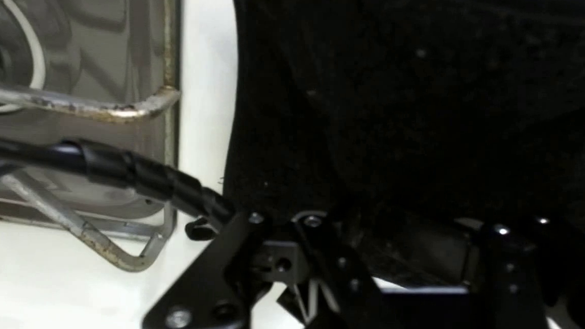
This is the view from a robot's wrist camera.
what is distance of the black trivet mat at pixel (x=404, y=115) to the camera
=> Roughly 15.0 cm.
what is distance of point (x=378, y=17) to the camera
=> Roughly 13.6 cm.
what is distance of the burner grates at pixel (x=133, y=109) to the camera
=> Roughly 15.7 cm.
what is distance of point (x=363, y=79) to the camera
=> Roughly 14.7 cm.
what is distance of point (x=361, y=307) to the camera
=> Roughly 8.0 cm.
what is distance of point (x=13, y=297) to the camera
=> Roughly 27.5 cm.
